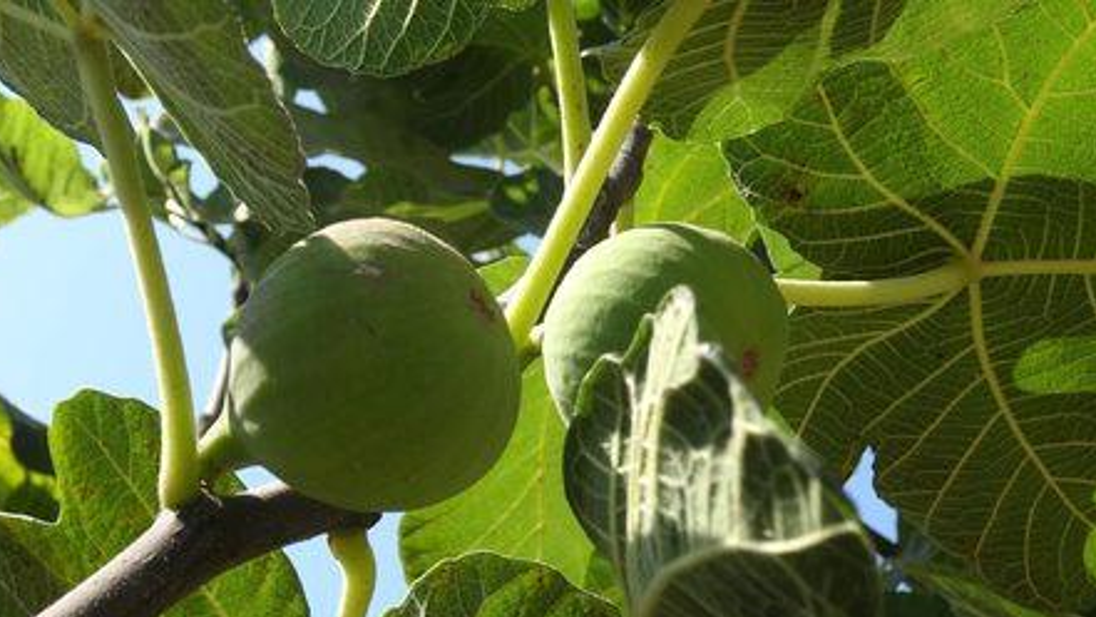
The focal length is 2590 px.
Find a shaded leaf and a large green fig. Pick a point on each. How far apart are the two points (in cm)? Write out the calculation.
Shaded leaf: at (83, 541), depth: about 47.4 cm
Large green fig: at (374, 369), depth: about 38.7 cm
Gap across the image: about 6.3 cm
Depth gap = 47.4 - 38.7 = 8.7 cm
Total distance = sqrt(gap across the image^2 + depth gap^2) = sqrt(6.3^2 + 8.7^2) = 10.7 cm
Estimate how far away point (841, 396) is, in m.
0.554
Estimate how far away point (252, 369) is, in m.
0.397
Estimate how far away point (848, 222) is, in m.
0.524
